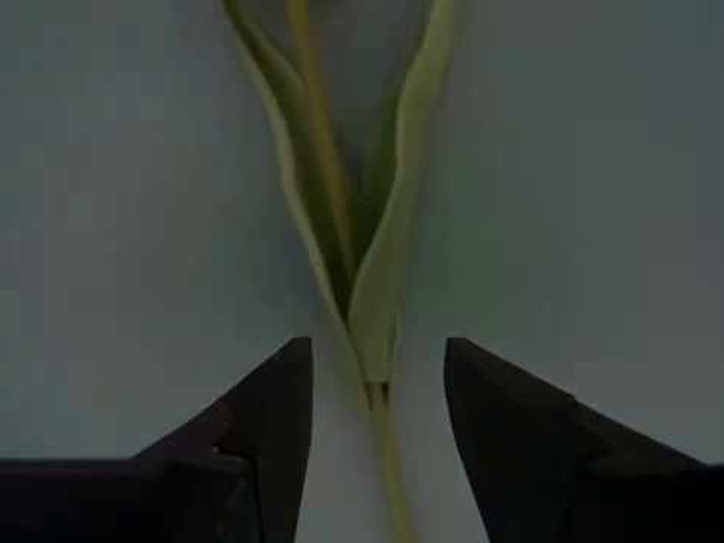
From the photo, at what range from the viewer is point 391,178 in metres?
0.124

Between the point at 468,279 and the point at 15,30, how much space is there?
0.425ft

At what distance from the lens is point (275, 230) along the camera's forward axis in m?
0.126

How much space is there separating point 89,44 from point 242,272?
0.219 ft

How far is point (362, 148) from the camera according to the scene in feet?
0.404

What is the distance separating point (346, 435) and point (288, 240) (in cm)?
5.9

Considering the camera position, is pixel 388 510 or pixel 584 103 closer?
pixel 584 103

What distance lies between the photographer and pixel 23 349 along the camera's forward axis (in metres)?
0.130

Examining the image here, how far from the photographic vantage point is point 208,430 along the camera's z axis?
0.208 ft

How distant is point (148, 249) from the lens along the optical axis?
126 millimetres

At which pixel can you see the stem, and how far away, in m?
(383, 448), 0.142 m

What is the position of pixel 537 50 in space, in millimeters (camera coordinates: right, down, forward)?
(43, -55, 123)

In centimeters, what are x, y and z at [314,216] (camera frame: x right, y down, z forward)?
(-1.2, -1.4, 12.5)

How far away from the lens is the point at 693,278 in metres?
0.137

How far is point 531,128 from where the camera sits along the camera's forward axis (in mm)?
127

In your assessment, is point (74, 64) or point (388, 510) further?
point (388, 510)

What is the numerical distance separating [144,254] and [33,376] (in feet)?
0.160

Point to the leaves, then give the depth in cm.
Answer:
[364, 227], 12.7 cm
